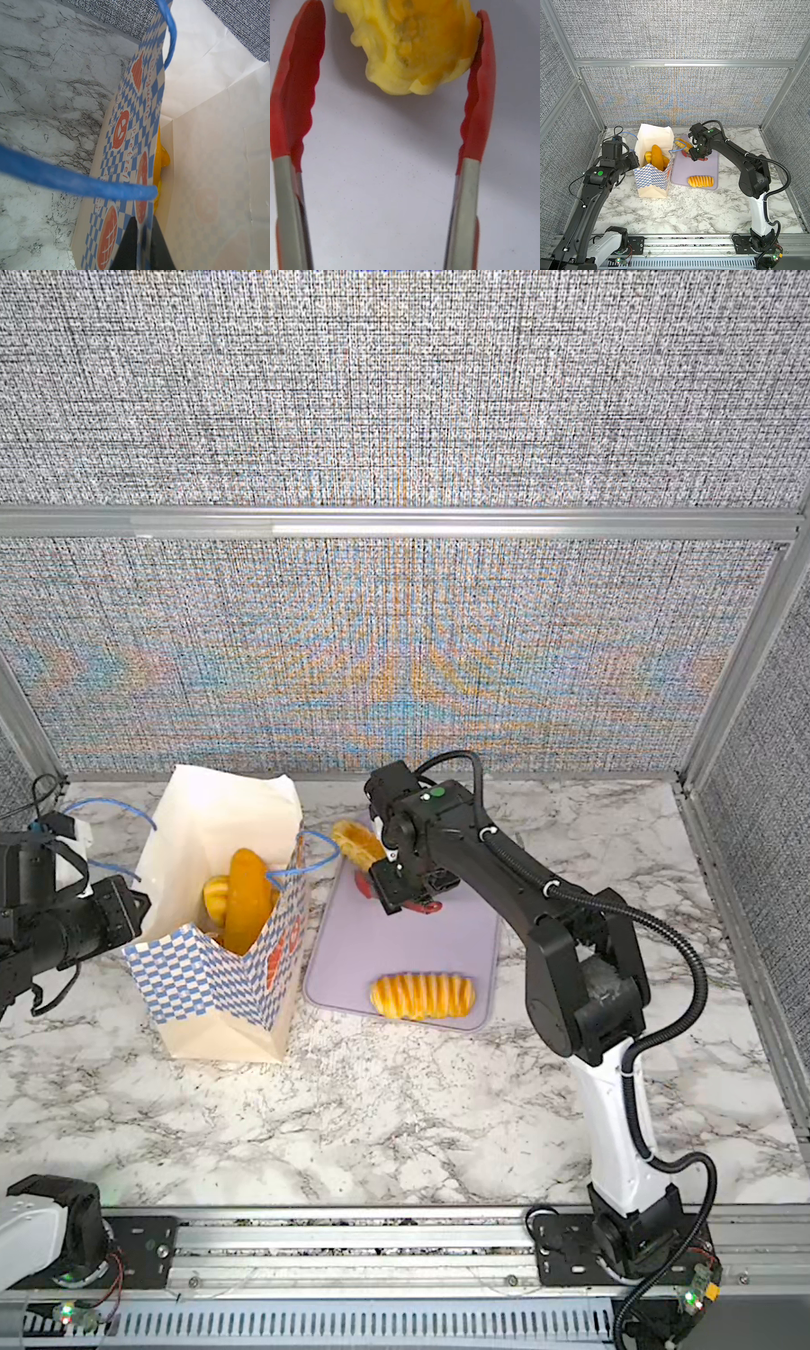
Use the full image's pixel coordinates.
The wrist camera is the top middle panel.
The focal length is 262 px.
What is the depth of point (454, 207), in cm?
8.4
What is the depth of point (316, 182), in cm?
17.8
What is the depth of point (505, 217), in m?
0.186
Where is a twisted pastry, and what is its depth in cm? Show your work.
Position in the image: (405, 27)
Edge pixels: (349, 20), (479, 20)
Apparent span = 479 - 349 = 130 px
Real span ≈ 6.4 cm
Depth = focal length × real span / apparent span = 262 × 6.4 / 130 = 12.9 cm
